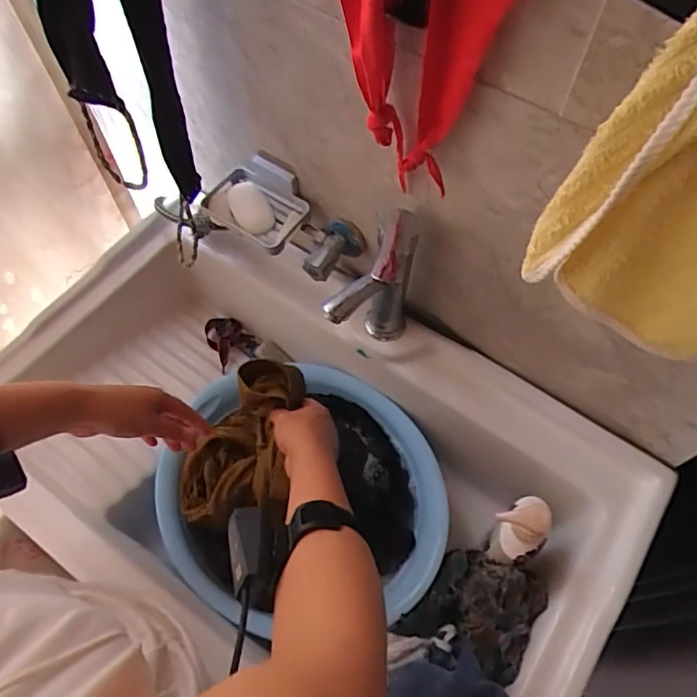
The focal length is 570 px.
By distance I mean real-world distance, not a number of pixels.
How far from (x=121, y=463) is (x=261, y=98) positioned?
495 mm

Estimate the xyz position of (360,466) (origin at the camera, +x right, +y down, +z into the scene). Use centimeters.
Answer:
(1.7, 16.7, 81.0)

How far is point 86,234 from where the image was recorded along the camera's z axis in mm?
858

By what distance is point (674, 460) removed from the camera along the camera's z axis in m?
0.68

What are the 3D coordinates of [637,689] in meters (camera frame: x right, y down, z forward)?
(0.599, 0.706, 1.179)

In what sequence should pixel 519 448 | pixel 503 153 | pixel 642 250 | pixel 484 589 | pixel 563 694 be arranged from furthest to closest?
pixel 519 448 > pixel 484 589 > pixel 563 694 > pixel 503 153 > pixel 642 250

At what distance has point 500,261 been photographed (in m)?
0.62

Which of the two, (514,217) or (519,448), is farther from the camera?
(519,448)

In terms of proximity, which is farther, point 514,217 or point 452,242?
point 452,242

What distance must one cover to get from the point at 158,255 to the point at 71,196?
14.9cm

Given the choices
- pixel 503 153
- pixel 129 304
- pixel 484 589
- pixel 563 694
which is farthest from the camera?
pixel 129 304

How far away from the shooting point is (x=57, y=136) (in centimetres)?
73.1

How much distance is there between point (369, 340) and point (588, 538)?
0.36 metres

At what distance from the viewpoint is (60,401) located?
53.5cm

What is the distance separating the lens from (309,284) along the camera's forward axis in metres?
0.81

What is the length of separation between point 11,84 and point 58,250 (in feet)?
0.81

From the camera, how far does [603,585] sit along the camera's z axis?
63.0 cm

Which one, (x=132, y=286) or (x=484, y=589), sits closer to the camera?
(x=484, y=589)

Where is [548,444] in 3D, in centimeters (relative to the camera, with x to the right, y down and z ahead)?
(25.1, 12.1, 71.5)

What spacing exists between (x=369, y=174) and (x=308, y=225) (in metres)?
0.13

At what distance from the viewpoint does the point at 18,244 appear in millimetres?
775

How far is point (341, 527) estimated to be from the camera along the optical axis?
0.43 m

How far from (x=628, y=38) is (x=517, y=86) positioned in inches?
3.47
